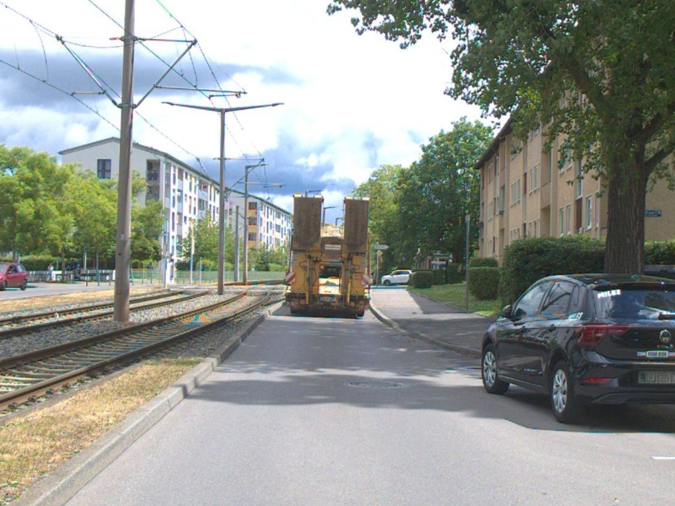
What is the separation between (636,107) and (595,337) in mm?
12043

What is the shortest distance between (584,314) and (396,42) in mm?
15268

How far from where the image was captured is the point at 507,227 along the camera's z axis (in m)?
68.8

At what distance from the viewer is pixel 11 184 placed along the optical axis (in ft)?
198

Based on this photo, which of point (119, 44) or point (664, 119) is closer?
point (664, 119)

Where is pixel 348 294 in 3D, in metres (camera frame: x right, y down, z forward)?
(0.32, 1.17, 31.73)

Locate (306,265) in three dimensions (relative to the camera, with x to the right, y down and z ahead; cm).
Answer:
(-91, 36, 3177)

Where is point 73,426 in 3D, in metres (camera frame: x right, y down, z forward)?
(-2.27, 1.43, 9.20)

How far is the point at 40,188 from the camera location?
204 ft

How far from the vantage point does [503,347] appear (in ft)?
42.6

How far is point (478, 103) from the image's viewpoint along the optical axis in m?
25.8

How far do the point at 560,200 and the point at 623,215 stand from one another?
24.4 meters

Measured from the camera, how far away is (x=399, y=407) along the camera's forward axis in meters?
11.6

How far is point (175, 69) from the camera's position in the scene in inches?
1111

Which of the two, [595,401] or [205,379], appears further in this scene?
[205,379]

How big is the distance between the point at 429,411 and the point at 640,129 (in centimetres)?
1502

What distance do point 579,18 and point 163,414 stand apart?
11.1m

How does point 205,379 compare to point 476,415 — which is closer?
point 476,415

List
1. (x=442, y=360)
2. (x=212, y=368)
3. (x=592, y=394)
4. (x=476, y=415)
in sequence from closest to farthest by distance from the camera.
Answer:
(x=592, y=394)
(x=476, y=415)
(x=212, y=368)
(x=442, y=360)

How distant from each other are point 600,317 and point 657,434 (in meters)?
1.16

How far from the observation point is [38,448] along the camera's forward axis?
8.18m

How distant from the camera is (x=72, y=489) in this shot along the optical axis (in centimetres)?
683

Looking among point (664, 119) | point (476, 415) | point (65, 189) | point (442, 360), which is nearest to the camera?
point (476, 415)
